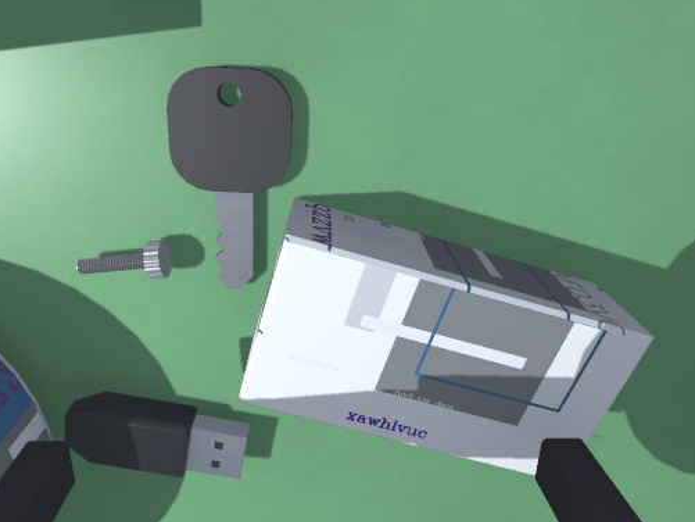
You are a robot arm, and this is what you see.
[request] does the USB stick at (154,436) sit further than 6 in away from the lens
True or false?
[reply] False
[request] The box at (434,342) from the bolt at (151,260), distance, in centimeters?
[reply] Approximately 5.2 cm
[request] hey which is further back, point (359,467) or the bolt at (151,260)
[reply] Point (359,467)
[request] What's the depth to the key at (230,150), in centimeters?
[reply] Approximately 8.5 cm
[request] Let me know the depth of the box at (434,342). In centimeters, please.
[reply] Approximately 8.2 cm
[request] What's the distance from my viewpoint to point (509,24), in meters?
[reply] Approximately 0.081 m
